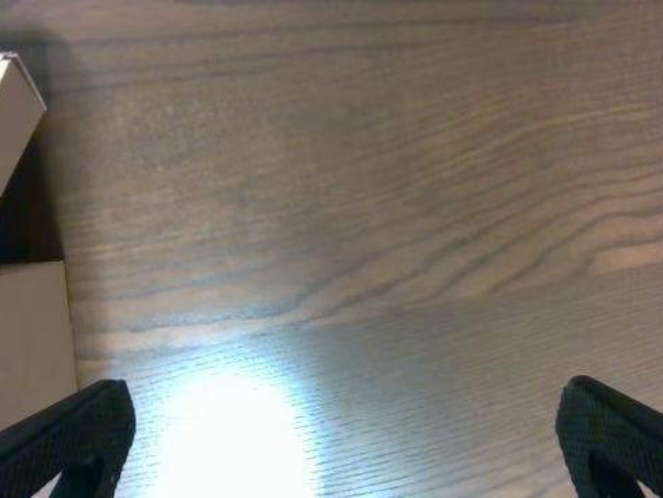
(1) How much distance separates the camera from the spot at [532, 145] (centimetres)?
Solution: Depth: 33.4 centimetres.
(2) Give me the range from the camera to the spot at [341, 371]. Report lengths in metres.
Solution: Estimated at 0.344 metres.
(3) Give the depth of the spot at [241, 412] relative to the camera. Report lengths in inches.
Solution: Estimated at 13.5 inches.
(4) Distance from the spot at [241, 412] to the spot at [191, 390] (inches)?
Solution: Best guess: 1.6 inches.
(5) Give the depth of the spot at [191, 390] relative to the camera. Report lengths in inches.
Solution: Approximately 13.4 inches.
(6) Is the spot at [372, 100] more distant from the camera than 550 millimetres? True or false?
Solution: False
